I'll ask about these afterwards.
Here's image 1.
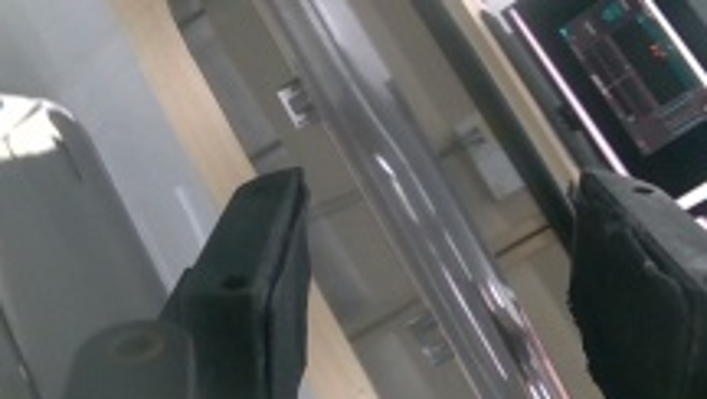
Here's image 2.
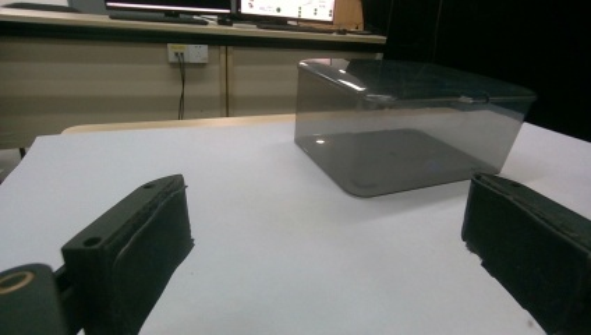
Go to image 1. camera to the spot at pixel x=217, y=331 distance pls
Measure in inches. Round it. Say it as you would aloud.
Three inches.
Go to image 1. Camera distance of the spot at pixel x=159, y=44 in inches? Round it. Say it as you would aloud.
Twelve inches.
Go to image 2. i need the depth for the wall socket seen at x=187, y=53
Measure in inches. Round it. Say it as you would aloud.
Fifty-two inches.
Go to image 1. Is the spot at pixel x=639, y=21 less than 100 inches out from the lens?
Yep.
